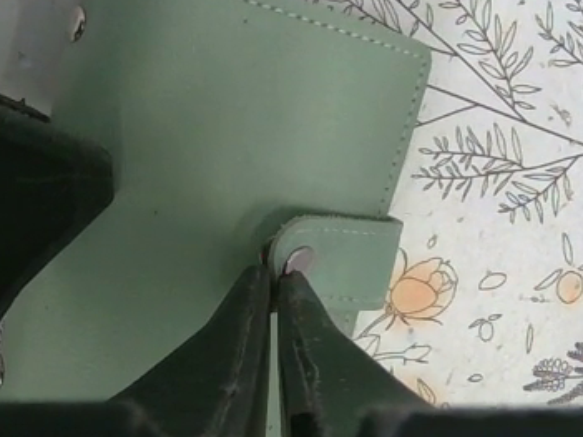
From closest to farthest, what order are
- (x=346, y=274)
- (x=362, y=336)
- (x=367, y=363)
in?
(x=367, y=363)
(x=346, y=274)
(x=362, y=336)

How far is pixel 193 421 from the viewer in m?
0.07

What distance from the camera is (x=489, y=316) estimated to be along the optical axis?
0.20 m

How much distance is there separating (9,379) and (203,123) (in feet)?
0.24

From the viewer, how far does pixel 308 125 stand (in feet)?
0.49

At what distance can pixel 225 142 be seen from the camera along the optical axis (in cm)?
14.3

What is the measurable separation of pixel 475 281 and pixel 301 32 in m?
0.09

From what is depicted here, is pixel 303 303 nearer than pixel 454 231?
Yes

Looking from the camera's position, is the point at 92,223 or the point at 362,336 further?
the point at 362,336

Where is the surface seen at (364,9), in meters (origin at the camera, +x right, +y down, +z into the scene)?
(0.017, -0.050, 0.169)

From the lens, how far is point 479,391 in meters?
0.20

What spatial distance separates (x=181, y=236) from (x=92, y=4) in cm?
4.8

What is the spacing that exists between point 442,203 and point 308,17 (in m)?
0.07

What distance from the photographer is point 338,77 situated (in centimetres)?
14.9

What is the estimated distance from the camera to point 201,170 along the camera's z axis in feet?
0.47

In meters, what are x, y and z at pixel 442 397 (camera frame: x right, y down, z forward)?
(0.041, 0.049, 0.197)

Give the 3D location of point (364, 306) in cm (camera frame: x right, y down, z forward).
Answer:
(1.7, 2.0, 16.8)

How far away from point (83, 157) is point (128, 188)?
0.02 metres

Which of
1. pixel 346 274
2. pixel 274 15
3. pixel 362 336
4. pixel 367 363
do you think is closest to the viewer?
pixel 367 363

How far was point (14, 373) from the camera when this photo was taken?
158 mm

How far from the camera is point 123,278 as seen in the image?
0.481 ft

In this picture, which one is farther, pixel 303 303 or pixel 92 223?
pixel 92 223

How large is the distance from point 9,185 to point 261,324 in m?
0.04
